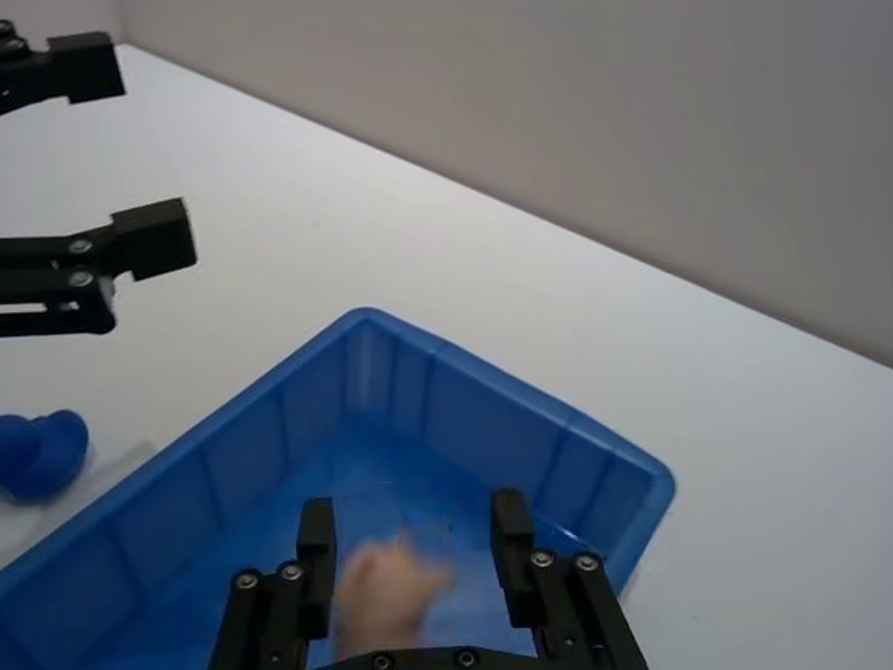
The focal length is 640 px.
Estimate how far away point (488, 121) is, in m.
0.547
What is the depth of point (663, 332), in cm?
44.9
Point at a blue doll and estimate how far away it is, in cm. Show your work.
Pixel: (32, 453)
Edge pixels: (27, 417), (34, 503)
Size in the image = sqrt((34 - 27)^2 + (503 - 417)^2) = 86 px
Real size ≈ 4.5 cm
Distance = focal length * real size / size in the image = 640 * 4.5 / 86 = 33.5 cm
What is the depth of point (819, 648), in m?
0.290
